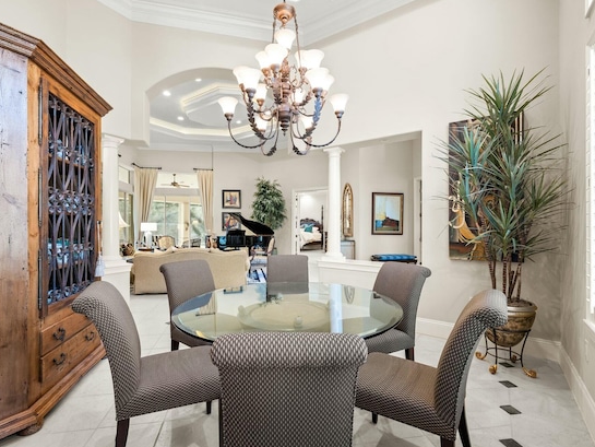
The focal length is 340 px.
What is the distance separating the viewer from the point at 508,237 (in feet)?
9.06

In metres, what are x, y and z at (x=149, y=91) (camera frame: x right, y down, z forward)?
(-1.84, -1.63, 4.21)

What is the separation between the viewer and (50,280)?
2.20 m

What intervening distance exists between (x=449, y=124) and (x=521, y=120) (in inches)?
24.6

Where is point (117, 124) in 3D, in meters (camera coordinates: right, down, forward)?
(-2.08, -1.14, 3.91)

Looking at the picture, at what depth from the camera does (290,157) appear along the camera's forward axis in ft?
31.3

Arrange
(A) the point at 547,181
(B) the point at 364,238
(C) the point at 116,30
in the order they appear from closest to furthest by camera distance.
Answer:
(A) the point at 547,181 < (C) the point at 116,30 < (B) the point at 364,238

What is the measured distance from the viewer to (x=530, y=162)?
2.82 meters

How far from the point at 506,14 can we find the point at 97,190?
4054mm

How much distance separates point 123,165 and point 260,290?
7.00 meters

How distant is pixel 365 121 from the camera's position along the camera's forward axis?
4146mm

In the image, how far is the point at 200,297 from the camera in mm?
2402

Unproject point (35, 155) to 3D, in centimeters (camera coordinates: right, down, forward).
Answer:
(-154, -40, 197)

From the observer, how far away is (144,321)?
4.21m

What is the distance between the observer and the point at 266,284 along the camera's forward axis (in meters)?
3.01

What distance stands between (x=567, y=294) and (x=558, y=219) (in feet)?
2.14

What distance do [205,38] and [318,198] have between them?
30.1 ft

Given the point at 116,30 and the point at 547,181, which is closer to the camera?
the point at 547,181

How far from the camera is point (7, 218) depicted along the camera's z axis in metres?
1.83

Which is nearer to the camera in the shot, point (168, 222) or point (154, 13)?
point (154, 13)

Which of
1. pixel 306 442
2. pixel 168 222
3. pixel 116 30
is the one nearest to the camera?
pixel 306 442

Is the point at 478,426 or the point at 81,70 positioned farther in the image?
the point at 81,70

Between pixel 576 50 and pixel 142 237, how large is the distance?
9486mm
